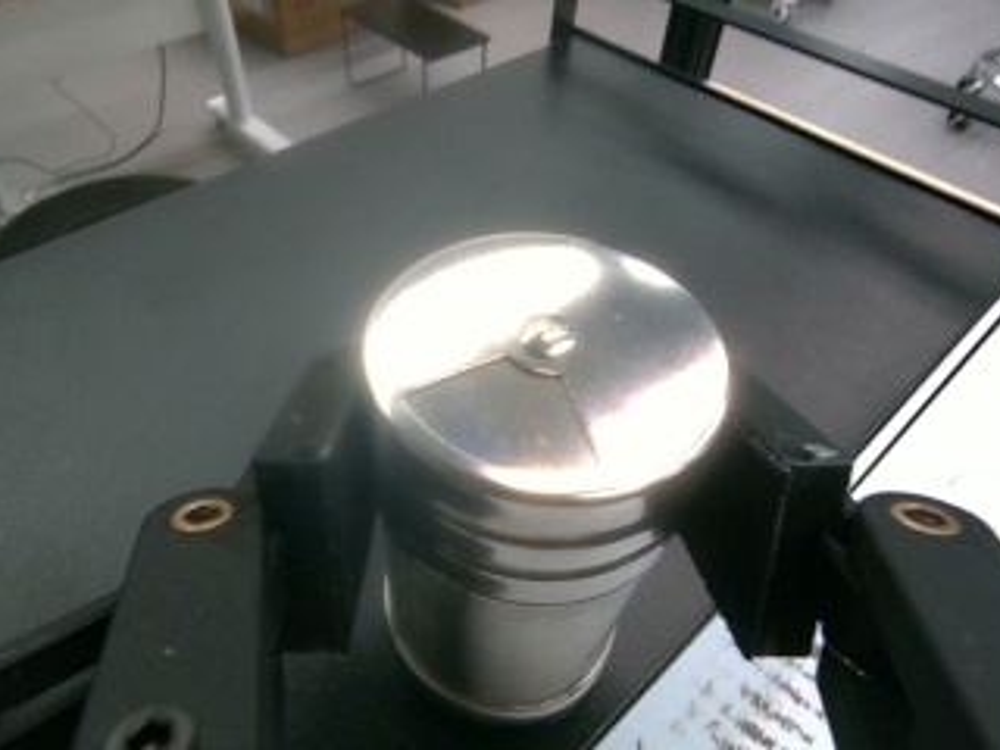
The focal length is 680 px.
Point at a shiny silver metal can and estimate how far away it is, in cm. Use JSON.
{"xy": [548, 367], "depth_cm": 6.1}
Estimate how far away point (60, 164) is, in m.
1.726
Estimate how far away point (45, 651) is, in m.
0.066
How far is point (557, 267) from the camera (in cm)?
7.1
